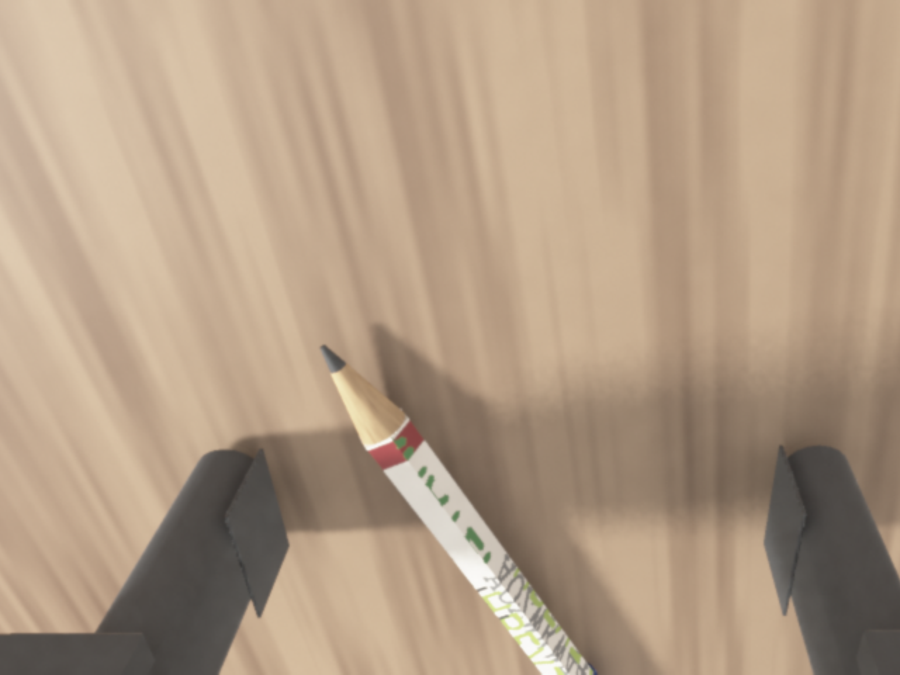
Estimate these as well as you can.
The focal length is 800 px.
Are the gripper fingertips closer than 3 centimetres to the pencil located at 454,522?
Yes
